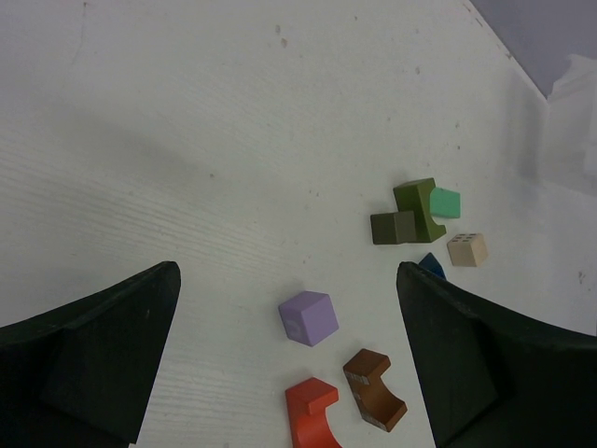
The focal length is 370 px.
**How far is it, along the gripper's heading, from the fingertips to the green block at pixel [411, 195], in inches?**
7.0 in.

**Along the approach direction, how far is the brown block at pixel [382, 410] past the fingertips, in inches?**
0.4 in.

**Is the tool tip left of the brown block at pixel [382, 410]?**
Yes.

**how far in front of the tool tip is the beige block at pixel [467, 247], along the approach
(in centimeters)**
16.9 cm.

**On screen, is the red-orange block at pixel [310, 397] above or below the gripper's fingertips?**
Below.

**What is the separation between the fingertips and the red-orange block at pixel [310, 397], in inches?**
6.2 in.

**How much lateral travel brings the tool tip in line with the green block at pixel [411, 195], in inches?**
Right by 4.5 in.

